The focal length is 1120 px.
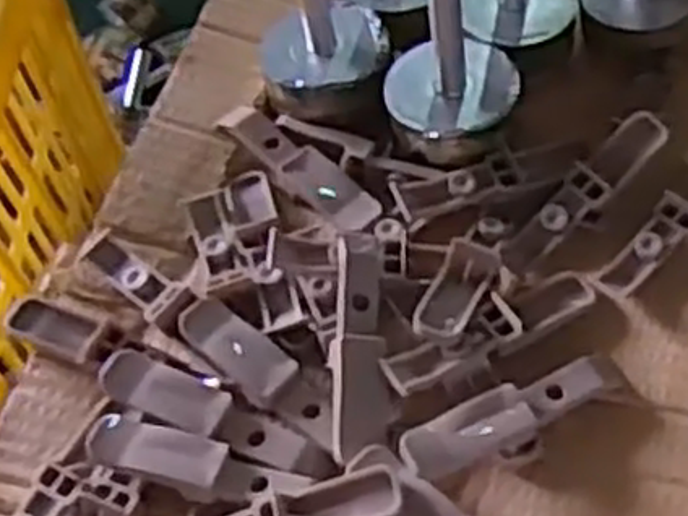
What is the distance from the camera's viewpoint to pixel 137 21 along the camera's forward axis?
1.11 metres

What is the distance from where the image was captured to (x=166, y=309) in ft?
1.60

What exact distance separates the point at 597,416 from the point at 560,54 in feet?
0.67

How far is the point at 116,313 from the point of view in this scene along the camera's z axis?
502 millimetres

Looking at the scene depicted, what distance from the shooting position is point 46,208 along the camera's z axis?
0.73m

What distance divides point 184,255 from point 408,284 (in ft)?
0.37

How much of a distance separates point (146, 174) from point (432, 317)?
161 mm

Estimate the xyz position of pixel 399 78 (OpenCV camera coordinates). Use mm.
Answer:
(26, -83, 518)

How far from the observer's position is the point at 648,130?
506 mm

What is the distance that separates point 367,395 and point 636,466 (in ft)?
0.36

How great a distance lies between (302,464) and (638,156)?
0.674 ft

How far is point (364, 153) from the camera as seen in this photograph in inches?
20.80

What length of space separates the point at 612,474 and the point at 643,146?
0.516 ft

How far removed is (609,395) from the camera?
0.45m

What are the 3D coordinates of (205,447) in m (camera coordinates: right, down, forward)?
(-0.053, 0.073, 0.450)

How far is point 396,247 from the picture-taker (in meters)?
0.49

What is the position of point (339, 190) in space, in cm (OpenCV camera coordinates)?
(-0.1, -3.1, 52.4)

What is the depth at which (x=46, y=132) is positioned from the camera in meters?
0.74
